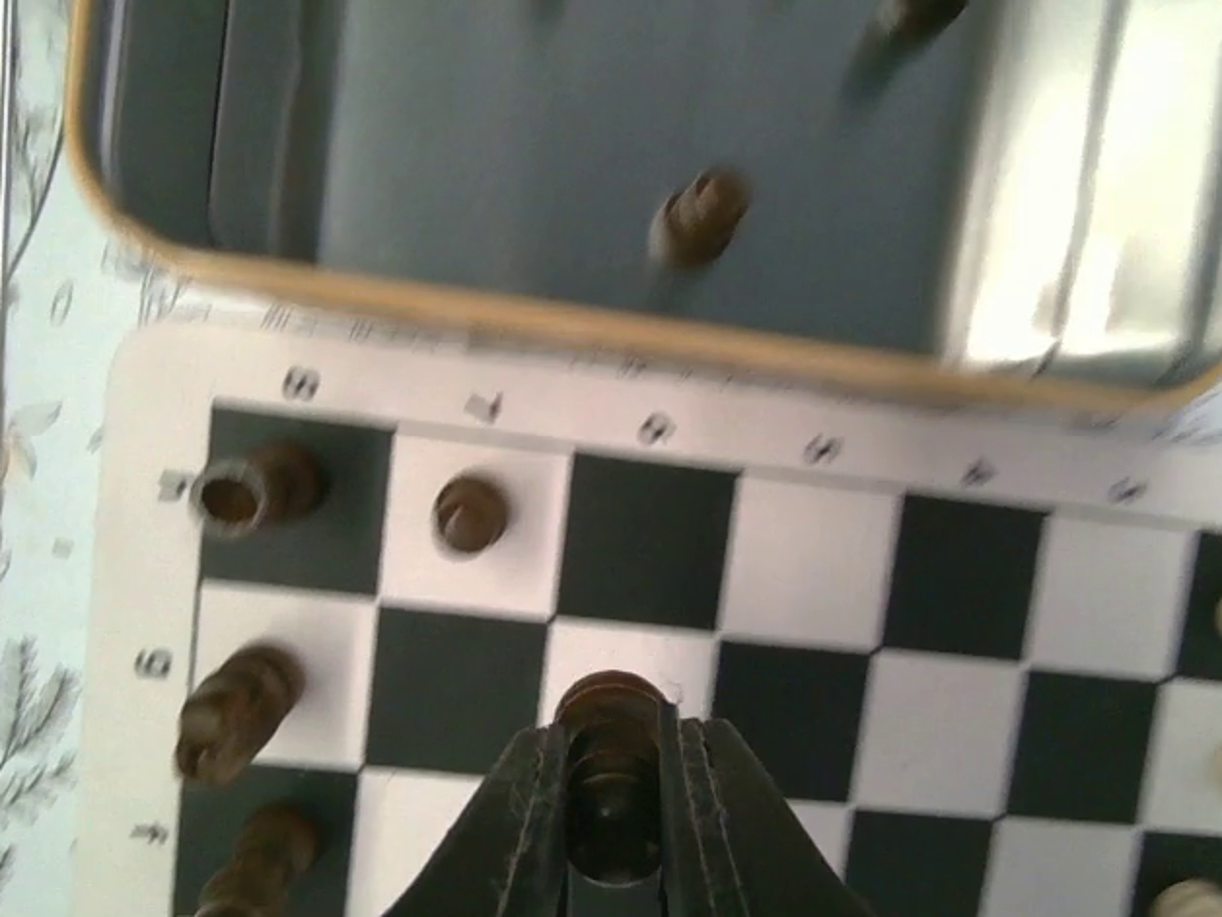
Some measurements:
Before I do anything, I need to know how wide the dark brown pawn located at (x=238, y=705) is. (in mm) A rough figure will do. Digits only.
16

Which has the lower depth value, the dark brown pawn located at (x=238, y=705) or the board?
dark brown pawn

